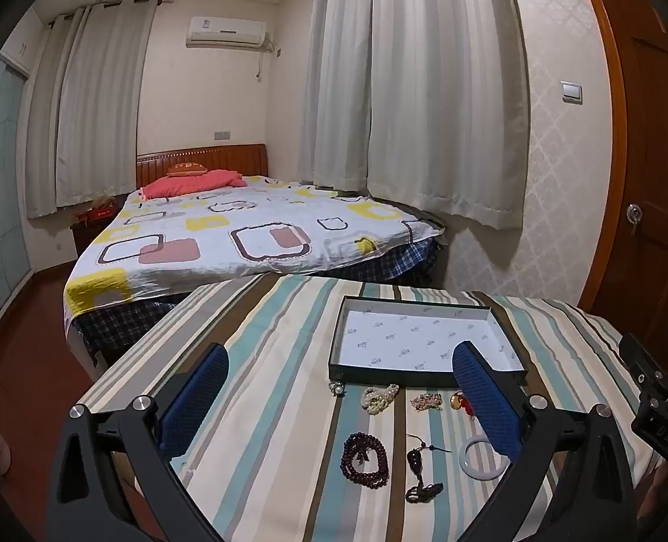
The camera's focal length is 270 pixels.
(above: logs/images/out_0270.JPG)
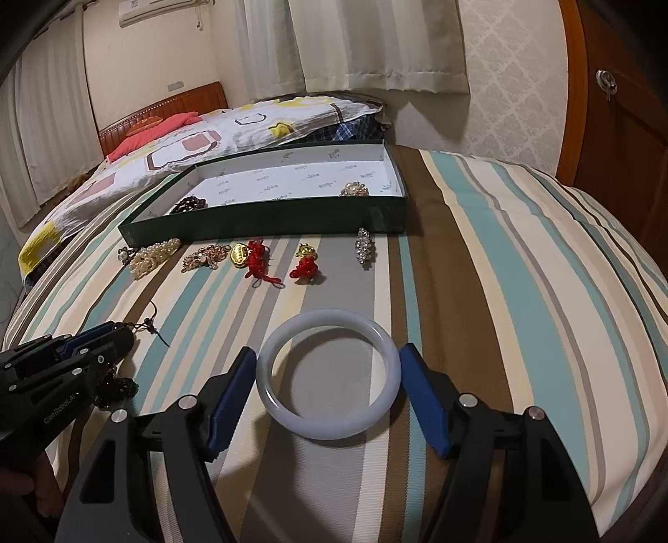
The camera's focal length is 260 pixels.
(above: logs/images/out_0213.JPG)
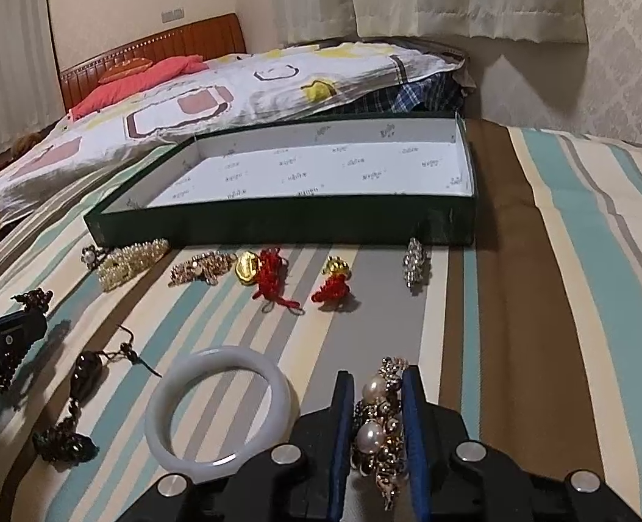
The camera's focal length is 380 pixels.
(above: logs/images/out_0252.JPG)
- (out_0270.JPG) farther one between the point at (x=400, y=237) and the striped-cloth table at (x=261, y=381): point at (x=400, y=237)
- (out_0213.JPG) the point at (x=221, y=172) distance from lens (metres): 0.386
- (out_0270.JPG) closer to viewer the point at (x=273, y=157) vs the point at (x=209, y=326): point at (x=209, y=326)
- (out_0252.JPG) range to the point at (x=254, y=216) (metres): 0.246
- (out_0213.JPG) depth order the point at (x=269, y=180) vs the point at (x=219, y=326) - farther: point at (x=269, y=180)
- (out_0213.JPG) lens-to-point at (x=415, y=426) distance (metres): 0.100
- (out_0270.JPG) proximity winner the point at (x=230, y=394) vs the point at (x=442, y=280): point at (x=230, y=394)
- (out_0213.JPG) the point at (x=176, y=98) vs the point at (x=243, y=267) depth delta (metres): 1.515
